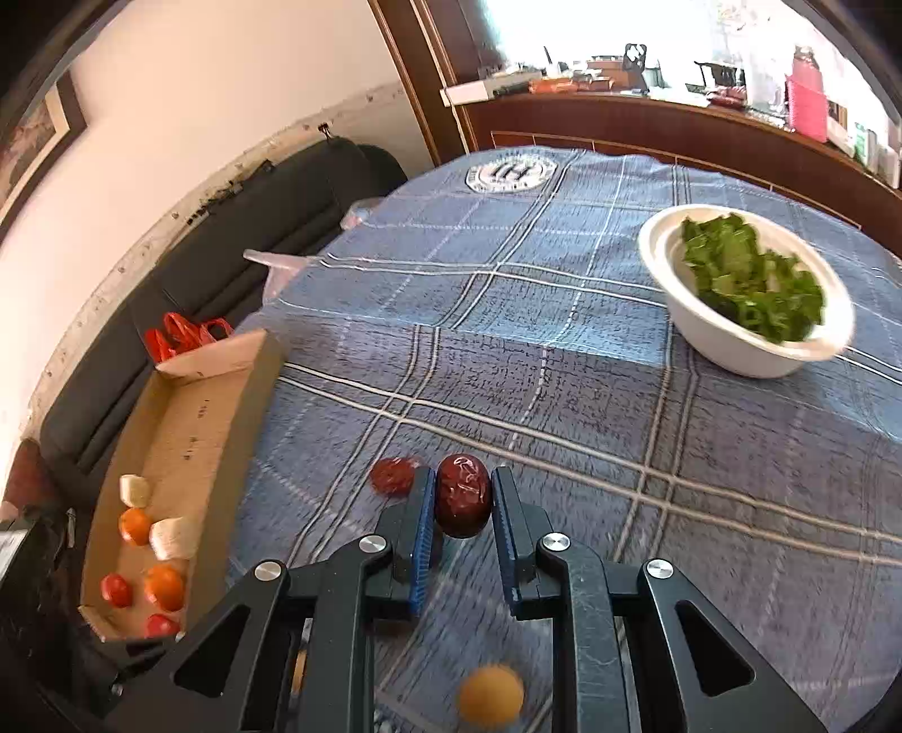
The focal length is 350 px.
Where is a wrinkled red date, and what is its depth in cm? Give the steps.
Location: (465, 487)
Edge pixels: (461, 538), (467, 454)
Span in the image = √((467 − 461)² + (538 − 454)²) = 84 px
True span ≈ 2.9 cm
Depth = focal length × true span ÷ span in the image = 350 × 2.9 ÷ 84 = 12.1 cm
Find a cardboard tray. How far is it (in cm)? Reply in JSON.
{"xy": [189, 433], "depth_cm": 25.8}
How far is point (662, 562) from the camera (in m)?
0.067
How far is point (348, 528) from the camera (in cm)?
17.3
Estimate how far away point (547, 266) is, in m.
0.261
